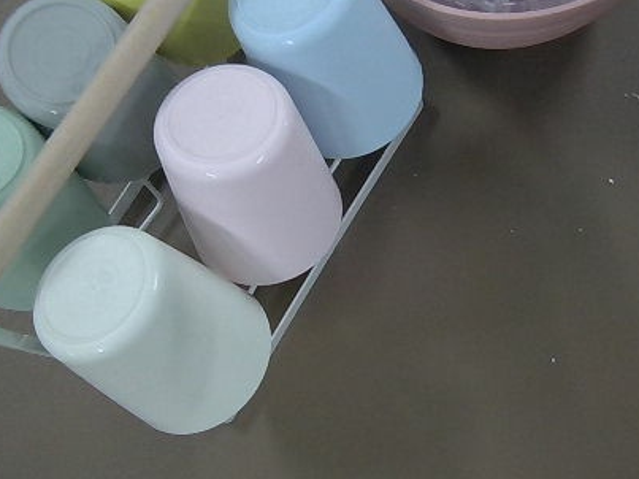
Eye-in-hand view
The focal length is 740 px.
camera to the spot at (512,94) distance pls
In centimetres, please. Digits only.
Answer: 46.1
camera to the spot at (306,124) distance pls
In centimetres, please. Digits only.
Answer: 33.8
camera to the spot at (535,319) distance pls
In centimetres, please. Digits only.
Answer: 42.0
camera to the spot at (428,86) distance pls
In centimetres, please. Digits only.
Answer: 47.3
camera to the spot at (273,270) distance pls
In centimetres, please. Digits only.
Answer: 34.1
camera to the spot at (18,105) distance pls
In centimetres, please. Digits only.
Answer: 33.9
